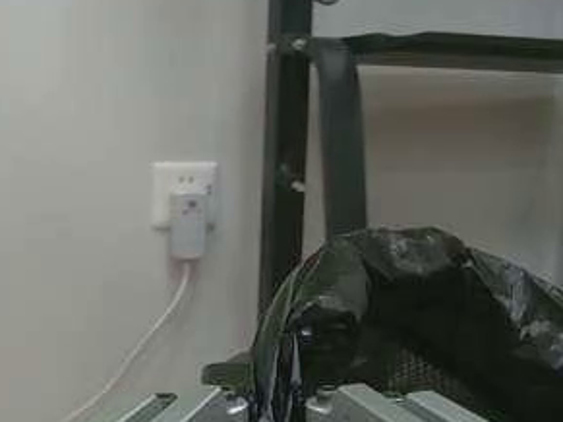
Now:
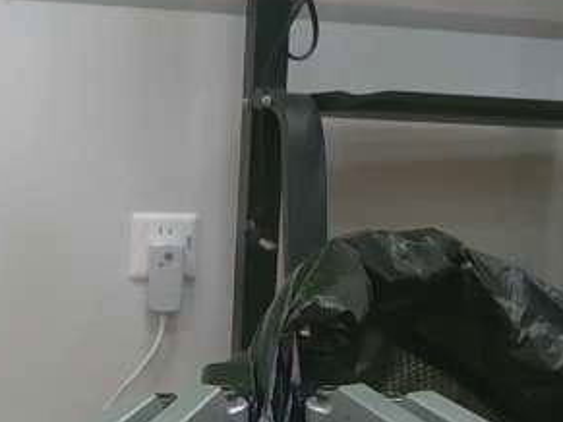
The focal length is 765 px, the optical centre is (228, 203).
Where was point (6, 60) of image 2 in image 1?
[25, 10]
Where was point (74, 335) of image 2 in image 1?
[98, 286]
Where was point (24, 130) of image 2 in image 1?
[44, 81]
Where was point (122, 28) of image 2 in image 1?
out of view
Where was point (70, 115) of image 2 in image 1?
[90, 65]
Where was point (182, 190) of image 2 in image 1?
[202, 139]
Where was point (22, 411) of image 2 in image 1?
[48, 362]
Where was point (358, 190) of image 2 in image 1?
[371, 136]
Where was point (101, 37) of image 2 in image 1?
out of view
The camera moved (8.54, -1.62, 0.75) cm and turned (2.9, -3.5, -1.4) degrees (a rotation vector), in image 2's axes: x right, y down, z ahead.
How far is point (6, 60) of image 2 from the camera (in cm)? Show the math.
In image 1: (25, 10)
Lens distortion: small
With the camera's turn undone = (25, 10) rotated by (-2.9, 3.5, 1.4) degrees = (80, 49)
Parallax in x = 80 − 6 = 74 px
Pixels from centre = 80 − 228 = -148 px
Depth = (focal length × move right − pixels from centre × move ahead) / parallax = (765 × 8.54 − (-148) × 0.75) / 74 = (6533.1 − (-111)) / 74 = 6644.1 / 74 = 89.8 cm
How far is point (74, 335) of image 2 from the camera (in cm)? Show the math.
In image 1: (98, 286)
Lens distortion: small
With the camera's turn undone = (98, 286) rotated by (-2.9, 3.5, 1.4) degrees = (142, 322)
Parallax in x = 142 − 74 = 68 px
Pixels from centre = 142 − 228 = -86 px
Depth = (focal length × move right − pixels from centre × move ahead) / parallax = (765 × 8.54 − (-86) × 0.75) / 68 = (6533.1 − (-64.5)) / 68 = 6597.6 / 68 = 97.0 cm
